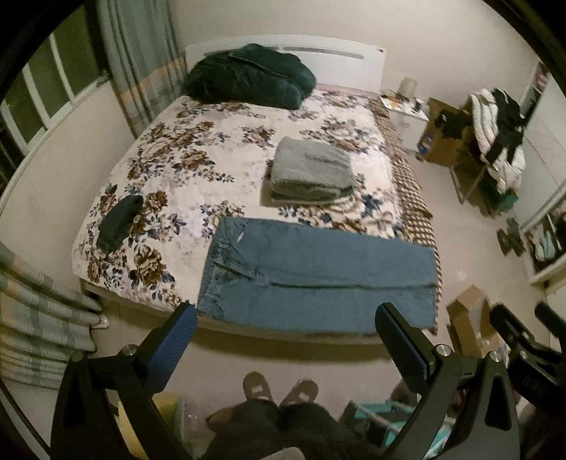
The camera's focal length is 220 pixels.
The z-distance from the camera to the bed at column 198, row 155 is 913 millimetres.
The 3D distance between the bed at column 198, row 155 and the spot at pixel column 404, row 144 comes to 1758 millimetres.
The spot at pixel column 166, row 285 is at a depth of 654 millimetres.
